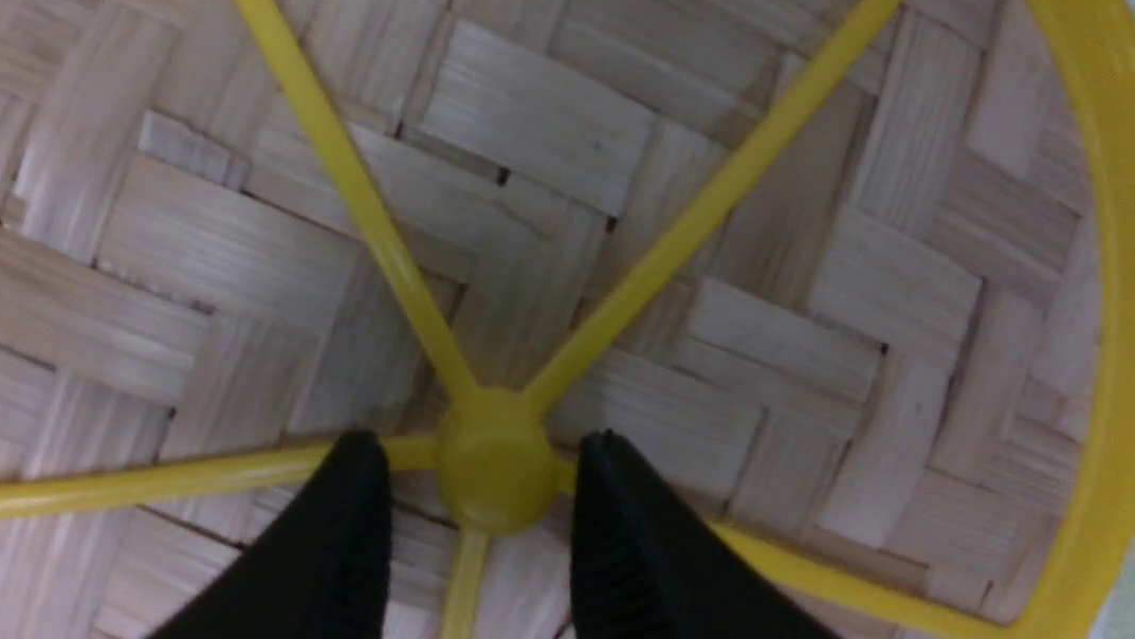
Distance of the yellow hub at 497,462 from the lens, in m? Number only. 0.112
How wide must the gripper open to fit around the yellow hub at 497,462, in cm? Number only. 1.4
